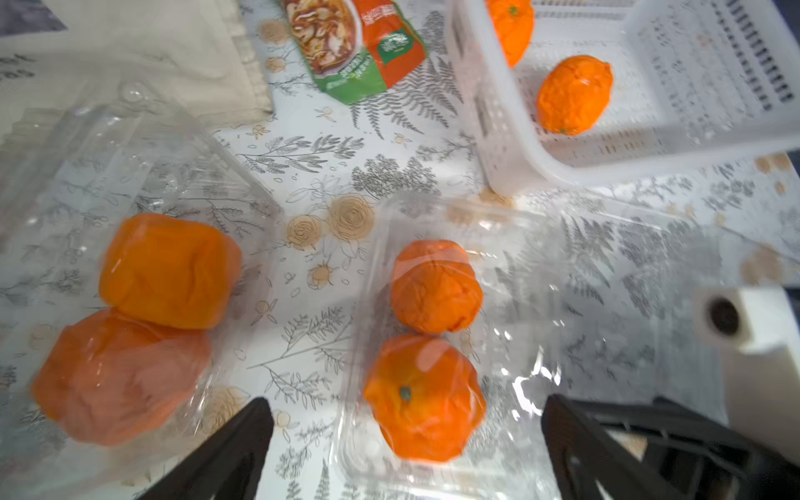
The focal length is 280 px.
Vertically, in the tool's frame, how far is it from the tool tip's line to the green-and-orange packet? up 13.0cm
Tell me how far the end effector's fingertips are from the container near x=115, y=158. ~29.0cm
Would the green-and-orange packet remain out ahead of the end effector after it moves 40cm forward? no
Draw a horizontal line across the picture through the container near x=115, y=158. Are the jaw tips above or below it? below
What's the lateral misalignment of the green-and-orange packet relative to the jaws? left 4.2cm
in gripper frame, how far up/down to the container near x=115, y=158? up 4.7cm
